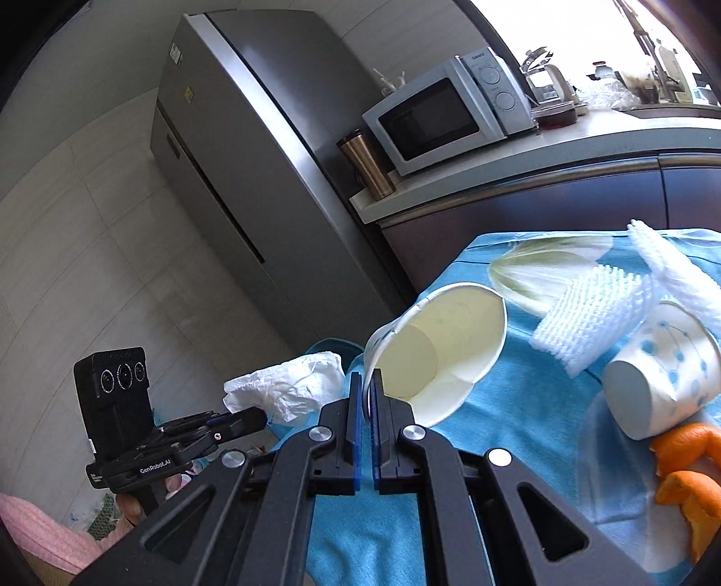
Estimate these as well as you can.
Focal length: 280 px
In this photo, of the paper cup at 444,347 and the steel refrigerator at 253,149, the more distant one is the steel refrigerator.
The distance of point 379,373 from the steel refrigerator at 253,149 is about 31.5 inches.
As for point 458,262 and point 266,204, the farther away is point 266,204.
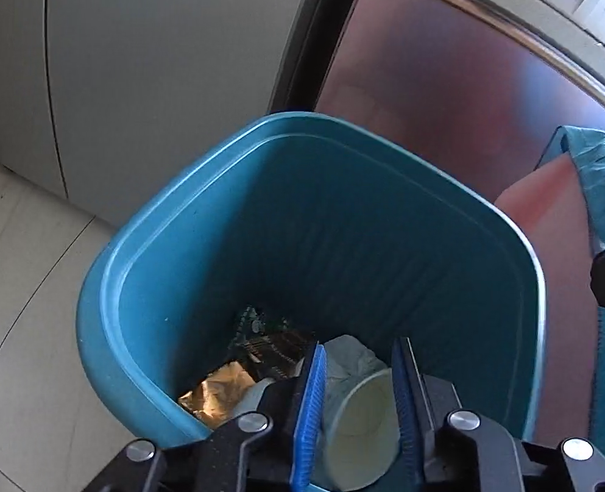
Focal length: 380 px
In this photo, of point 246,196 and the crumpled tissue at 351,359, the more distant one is the crumpled tissue at 351,359.
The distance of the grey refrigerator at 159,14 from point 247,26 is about 6.1 inches.
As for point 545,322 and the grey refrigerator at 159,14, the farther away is the grey refrigerator at 159,14.
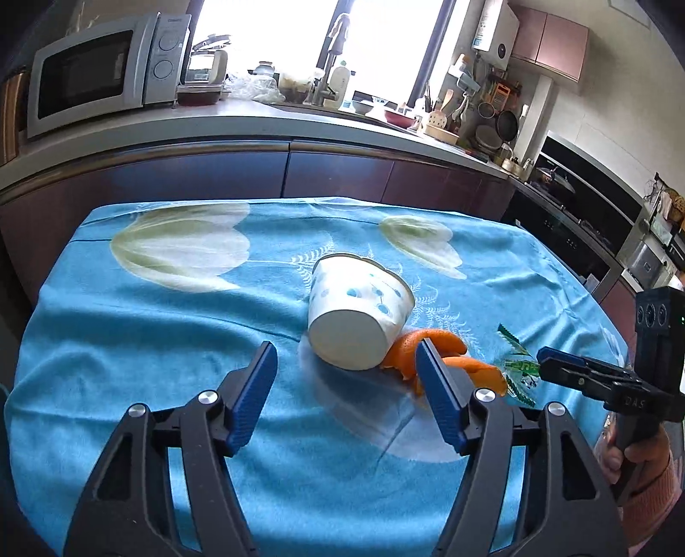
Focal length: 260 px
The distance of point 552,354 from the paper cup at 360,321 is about 7.6 inches.
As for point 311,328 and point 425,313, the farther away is point 425,313.
